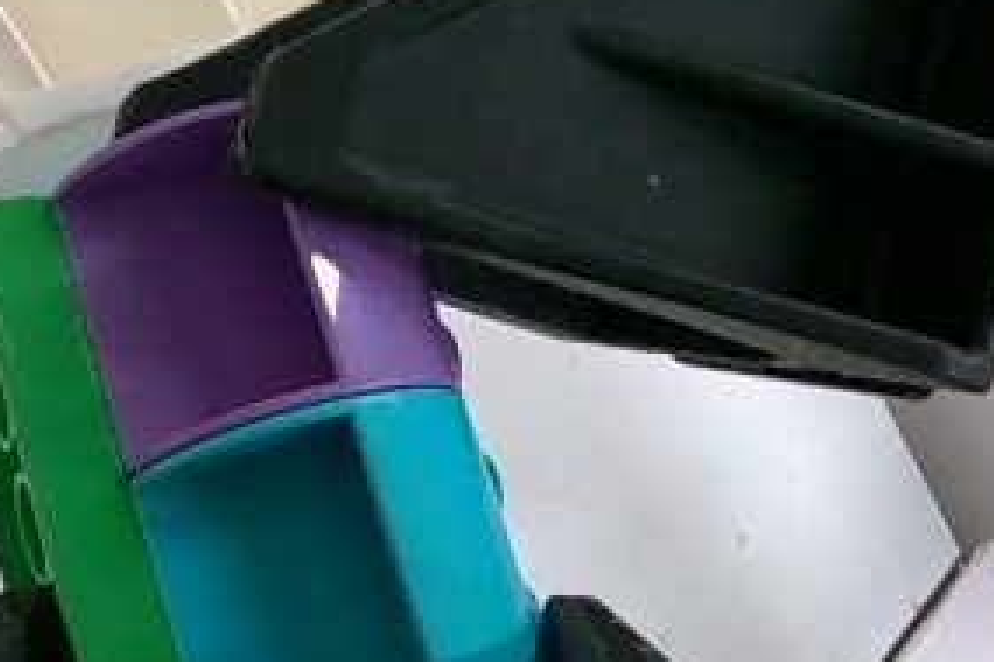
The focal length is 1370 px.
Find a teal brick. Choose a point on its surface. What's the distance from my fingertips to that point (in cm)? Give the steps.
Where the fingertips would meet: pixel (320, 624), depth ≈ 14.9 cm
Teal brick: pixel (316, 600), depth ≈ 13.0 cm
Ahead = object depth - fingertip depth = 13.0 - 14.9 = -1.9 cm
Right of the fingertips ≈ 0.0 cm
Down from the fingertips ≈ -0.4 cm
Straight-line distance = sqrt(ahead^2 + right^2 + down^2) = sqrt((-1.9)^2 + 0.0^2 + (-0.4)^2) = 1.9 cm
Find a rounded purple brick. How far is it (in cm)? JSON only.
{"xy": [246, 299], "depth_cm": 13.1}
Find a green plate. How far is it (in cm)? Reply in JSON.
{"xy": [26, 495], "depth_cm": 13.5}
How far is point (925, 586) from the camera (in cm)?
67.9
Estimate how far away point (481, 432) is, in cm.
45.4
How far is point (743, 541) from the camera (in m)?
0.557
